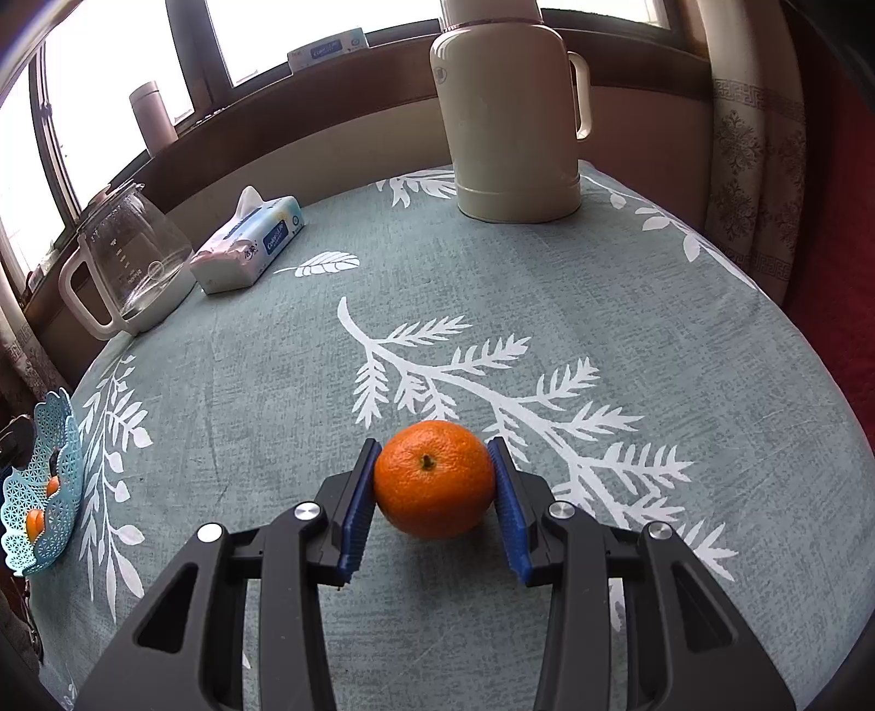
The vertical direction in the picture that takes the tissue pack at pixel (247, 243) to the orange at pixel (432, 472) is down.
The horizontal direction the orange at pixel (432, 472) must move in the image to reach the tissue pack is left.
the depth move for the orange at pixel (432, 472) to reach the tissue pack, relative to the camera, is farther
